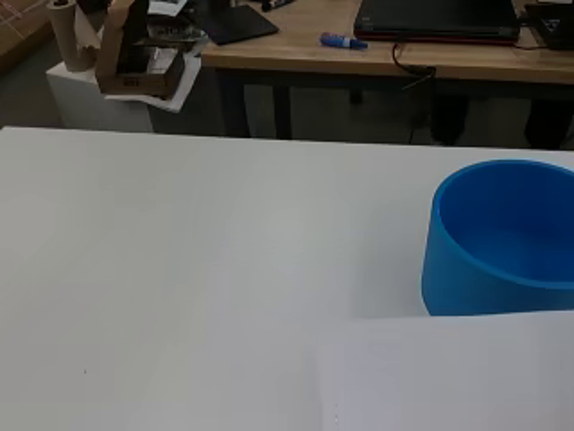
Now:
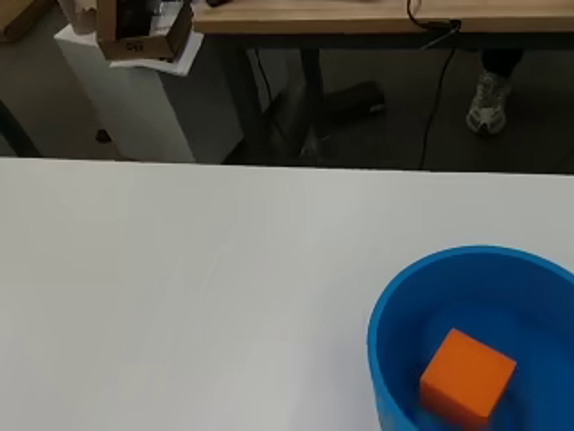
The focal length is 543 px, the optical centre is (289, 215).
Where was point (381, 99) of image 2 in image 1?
hidden
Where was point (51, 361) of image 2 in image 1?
[127, 271]
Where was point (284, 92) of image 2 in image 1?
hidden
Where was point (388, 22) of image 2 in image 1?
[375, 65]
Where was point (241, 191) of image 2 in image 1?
[283, 156]
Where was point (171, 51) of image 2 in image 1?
[166, 89]
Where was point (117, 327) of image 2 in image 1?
[187, 247]
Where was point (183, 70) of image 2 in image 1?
[176, 107]
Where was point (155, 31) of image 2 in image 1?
[151, 71]
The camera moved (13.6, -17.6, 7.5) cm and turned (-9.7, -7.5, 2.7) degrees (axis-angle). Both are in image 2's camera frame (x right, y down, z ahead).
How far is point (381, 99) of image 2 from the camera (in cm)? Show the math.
In image 1: hidden, so can't triangulate
Depth: about 192.3 cm
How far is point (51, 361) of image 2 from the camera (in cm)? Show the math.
In image 1: (127, 271)
Lens distortion: small
With the camera's turn undone = (127, 271) rotated by (9.7, 7.5, -2.7) degrees = (203, 184)
Parallax in y = 184 - 361 = -177 px
Pixels from centre = 184 - 215 = -31 px
Depth = (focal length * move down - pixels from centre * move ahead) / parallax = (543 * (-17.6) - (-31) * 7.5) / (-177) = (-9556.8 - (-232.5)) / (-177) = -9324.3 / (-177) = 52.7 cm
